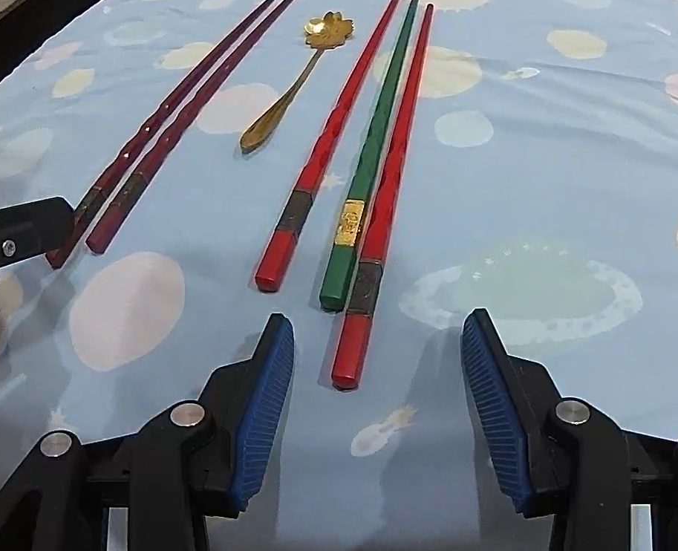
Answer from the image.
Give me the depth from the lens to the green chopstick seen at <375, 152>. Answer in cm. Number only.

17.2

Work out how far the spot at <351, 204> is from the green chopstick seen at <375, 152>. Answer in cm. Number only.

3.0

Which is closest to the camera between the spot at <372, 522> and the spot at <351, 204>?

spot at <372, 522>

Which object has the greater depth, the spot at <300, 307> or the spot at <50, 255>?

spot at <50, 255>

